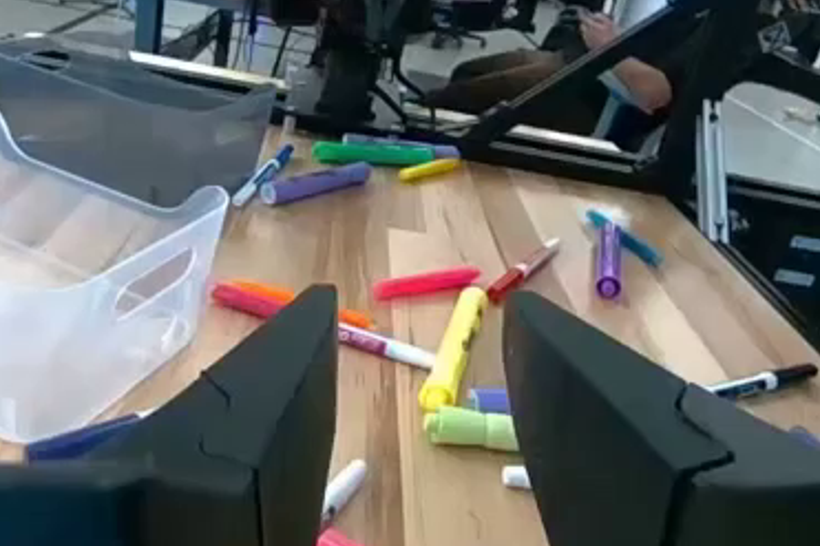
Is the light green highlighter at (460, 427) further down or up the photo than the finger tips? down
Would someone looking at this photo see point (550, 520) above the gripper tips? no
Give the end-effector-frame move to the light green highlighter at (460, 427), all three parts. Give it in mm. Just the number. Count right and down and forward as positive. [33, 164, 190]
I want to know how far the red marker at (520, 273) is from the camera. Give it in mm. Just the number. 521
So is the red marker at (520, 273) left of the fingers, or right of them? right
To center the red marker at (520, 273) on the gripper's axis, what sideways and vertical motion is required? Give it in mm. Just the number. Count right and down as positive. [98, 171]
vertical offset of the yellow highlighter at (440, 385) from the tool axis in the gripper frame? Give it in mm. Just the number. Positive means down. 160
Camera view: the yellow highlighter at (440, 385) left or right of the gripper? right
